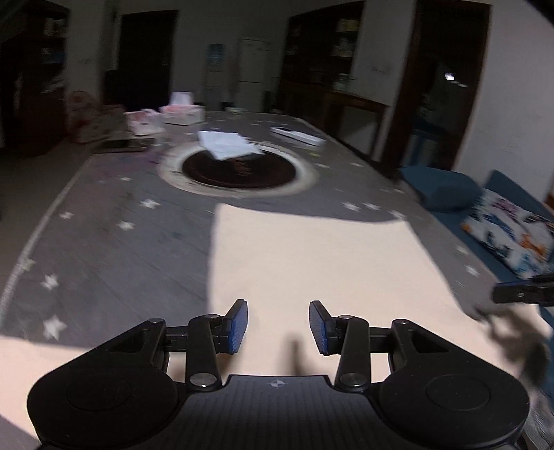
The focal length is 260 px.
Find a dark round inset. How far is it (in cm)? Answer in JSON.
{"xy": [266, 171], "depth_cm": 49.2}
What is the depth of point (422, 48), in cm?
163.3
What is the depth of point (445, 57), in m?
2.20
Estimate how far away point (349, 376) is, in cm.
6.2
